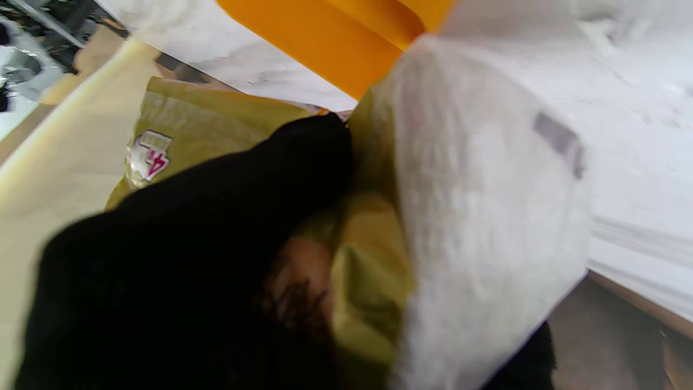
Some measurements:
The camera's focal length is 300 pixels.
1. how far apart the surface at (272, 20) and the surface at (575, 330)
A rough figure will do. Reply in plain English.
Straight-line distance, the surface at (272, 20) to the surface at (575, 330): 544 millimetres.
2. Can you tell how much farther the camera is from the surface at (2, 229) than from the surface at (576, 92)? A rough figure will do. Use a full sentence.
Relative to the camera, the surface at (2, 229) is deeper than the surface at (576, 92) by 481 millimetres.
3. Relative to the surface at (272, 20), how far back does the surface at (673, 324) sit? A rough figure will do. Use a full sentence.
The extra depth of the surface at (673, 324) over the surface at (272, 20) is 161 millimetres.
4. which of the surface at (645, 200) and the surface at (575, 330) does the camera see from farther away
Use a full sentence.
When the surface at (645, 200) and the surface at (575, 330) are compared by camera distance, the farther is the surface at (575, 330).
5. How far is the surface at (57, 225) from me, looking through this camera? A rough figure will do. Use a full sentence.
The surface at (57, 225) has a depth from the camera of 645 millimetres.
